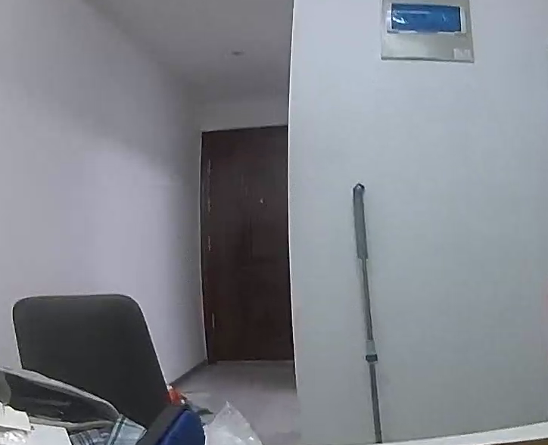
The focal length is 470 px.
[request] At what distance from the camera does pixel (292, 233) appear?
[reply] The depth is 1.53 m.
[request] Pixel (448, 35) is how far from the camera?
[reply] 1.49 m.
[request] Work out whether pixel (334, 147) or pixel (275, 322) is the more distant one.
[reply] It would be pixel (275, 322).
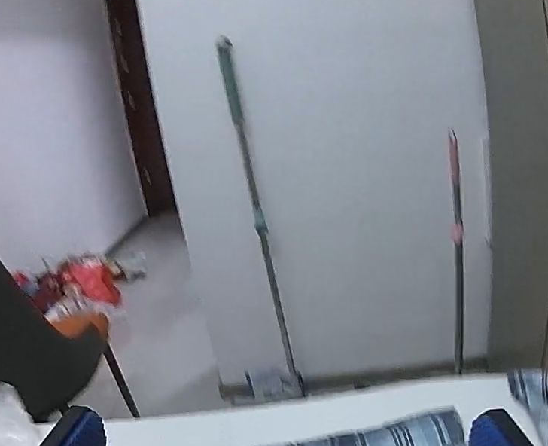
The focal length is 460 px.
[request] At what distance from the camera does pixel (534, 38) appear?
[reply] The depth is 0.81 m.
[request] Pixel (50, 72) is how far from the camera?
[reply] 2.86 m.
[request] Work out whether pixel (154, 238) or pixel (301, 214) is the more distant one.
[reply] It would be pixel (154, 238).
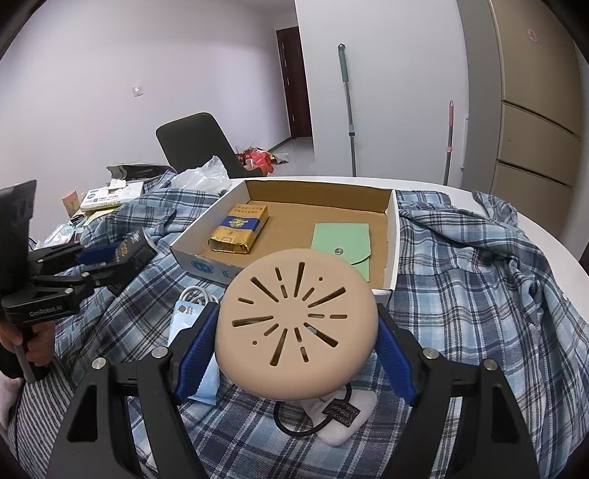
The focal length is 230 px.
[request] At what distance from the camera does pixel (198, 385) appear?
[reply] The depth is 0.07 m.
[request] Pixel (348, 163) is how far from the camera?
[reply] 1.35 m.
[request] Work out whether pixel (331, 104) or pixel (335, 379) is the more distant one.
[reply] It would be pixel (331, 104).
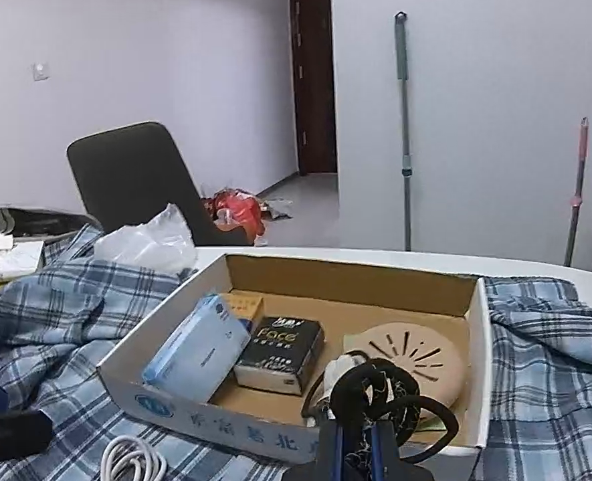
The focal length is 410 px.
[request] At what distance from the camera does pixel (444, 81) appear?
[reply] The depth is 1.22 m.
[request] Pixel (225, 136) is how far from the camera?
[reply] 3.12 m.
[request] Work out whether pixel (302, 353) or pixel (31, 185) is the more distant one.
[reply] It would be pixel (31, 185).
